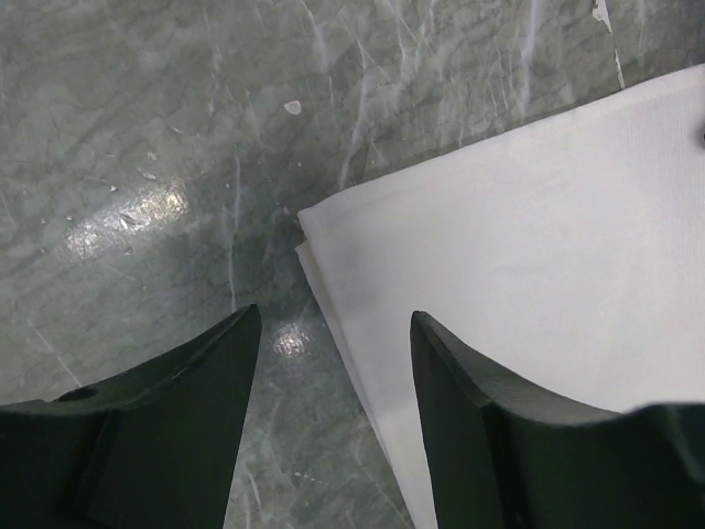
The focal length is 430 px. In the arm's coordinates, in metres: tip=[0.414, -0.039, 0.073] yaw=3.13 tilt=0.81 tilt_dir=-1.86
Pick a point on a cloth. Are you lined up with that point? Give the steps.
Cloth: at (546, 239)
Spot straight below the gripper: (305, 291)
Offset right in the image ≈ 0.136 m
Offset up in the image ≈ 0.025 m
Image right, in the arm's axes = (cos(yaw), sin(yaw)) = (cos(3.13), sin(3.13)) = (-1.000, 0.012)
Image up, in the arm's axes = (-sin(yaw), cos(yaw)) = (-0.012, -1.000)
Move = offset right × image right + offset up × image up = 0.136 × (-1.000, 0.012) + 0.025 × (-0.012, -1.000) = (-0.136, -0.023) m
Target = tip + move = (0.414, -0.039) + (-0.136, -0.023) = (0.278, -0.062) m
Distance to move = √((-0.136)² + (-0.023)²) = 0.138 m
Lined up (within 0.02 m)? 0.138 ≥ 0.02, so no
